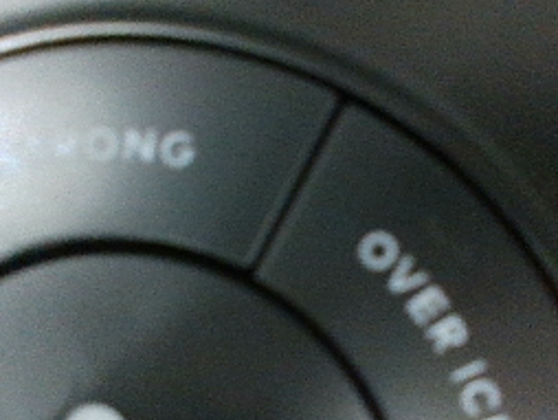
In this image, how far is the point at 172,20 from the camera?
0.145ft

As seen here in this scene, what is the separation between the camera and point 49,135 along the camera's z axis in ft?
0.15

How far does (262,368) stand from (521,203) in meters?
0.02

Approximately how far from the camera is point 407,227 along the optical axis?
0.138ft

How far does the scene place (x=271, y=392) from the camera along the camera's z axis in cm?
4.4

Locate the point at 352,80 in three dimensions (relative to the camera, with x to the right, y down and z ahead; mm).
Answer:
(5, -8, 43)

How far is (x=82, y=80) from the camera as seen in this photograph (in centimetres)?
4.5

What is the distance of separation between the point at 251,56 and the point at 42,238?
1.8 centimetres

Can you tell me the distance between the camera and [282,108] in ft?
0.14

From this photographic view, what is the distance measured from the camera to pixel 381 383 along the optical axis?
4.3 centimetres

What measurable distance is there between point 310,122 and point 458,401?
20 millimetres

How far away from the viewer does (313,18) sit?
43 millimetres

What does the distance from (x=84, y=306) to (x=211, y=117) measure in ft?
0.05

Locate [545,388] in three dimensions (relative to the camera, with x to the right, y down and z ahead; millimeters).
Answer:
(17, 11, 41)

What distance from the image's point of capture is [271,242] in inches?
1.71

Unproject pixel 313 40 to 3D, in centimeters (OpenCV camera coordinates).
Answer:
(0.2, -1.1, 4.3)

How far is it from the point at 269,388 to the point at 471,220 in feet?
0.06
